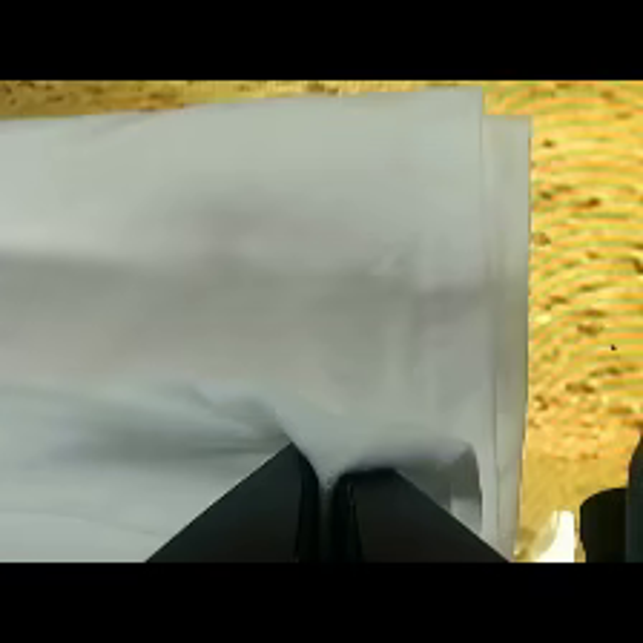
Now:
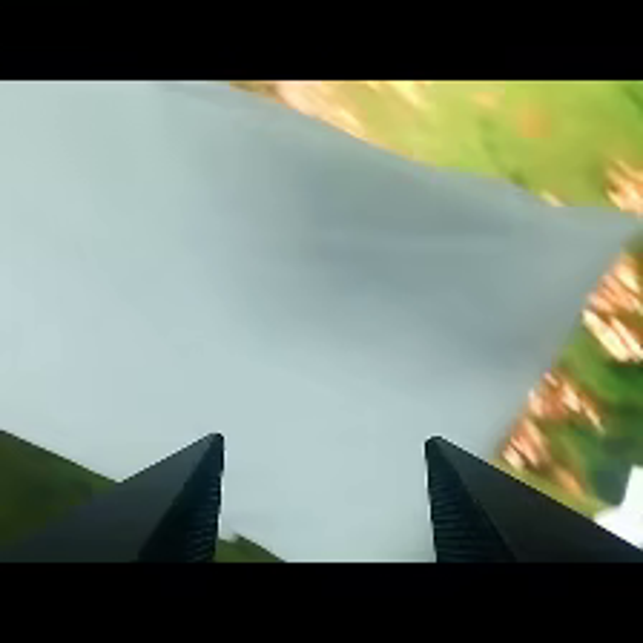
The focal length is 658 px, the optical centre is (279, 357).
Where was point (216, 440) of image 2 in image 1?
on the gripper
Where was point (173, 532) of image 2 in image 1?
on the gripper
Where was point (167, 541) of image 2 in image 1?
on the gripper
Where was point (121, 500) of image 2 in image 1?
on the gripper
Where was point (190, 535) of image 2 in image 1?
on the gripper
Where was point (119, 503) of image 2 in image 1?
on the gripper
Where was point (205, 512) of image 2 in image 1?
on the gripper
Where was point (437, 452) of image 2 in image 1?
on the gripper
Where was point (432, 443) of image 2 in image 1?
on the gripper
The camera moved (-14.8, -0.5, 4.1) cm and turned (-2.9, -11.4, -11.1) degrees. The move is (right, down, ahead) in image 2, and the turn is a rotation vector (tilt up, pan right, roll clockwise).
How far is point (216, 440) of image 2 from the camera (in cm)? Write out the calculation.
Match in image 1: it moves with the camera, so can't triangulate
Depth by eye ~ 16.0 cm
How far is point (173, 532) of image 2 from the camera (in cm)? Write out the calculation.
Match in image 1: it moves with the camera, so can't triangulate
Depth by eye ~ 12.7 cm
